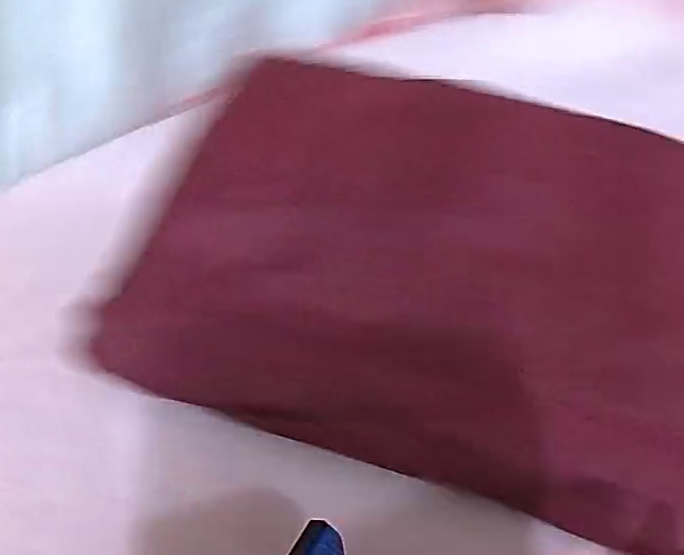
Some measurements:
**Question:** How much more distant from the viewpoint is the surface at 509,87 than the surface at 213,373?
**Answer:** ~61 millimeters

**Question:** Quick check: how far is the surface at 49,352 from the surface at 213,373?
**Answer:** ~41 millimeters

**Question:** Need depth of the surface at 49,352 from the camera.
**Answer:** ~129 millimeters

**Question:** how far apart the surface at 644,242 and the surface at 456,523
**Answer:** ~85 millimeters

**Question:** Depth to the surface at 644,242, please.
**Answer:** ~141 millimeters

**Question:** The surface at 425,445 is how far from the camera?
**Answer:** ~118 millimeters

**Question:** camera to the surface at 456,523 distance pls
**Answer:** ~109 millimeters

